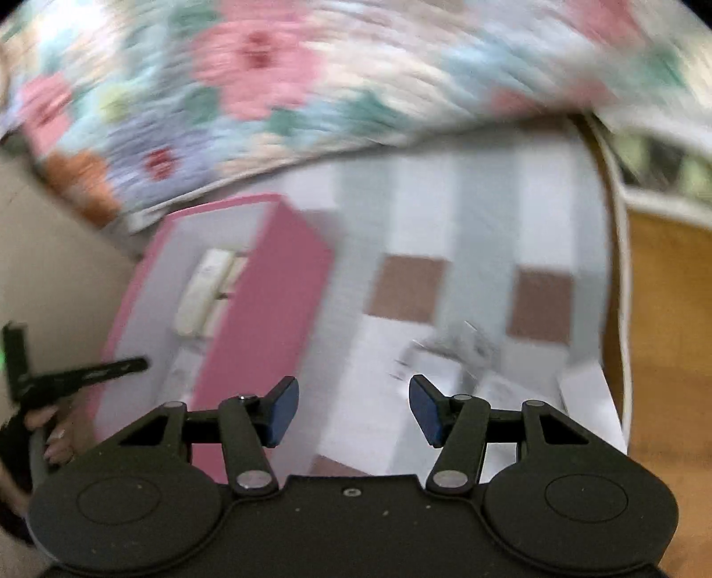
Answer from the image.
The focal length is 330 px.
Q1. What depth does the camera see pixel x=623, y=200 at? (in centimeters)
A1. 22.4

Q2. What's the additional depth of the checked mat located at x=445, y=222 compared with the white card located at x=588, y=400? (in centimeters)
A2. 11.5

Q3. please estimate depth for pixel x=405, y=350
(in centimeters)
A3. 28.5

Q4. Which is closer to the camera if you compare pixel x=273, y=51 and pixel x=112, y=415?
A4. pixel x=273, y=51

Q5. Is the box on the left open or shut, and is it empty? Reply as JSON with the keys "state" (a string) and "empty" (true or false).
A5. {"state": "open", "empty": false}

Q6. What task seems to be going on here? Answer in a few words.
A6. Putting small items into a box, or taking them out

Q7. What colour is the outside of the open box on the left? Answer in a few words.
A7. Pink

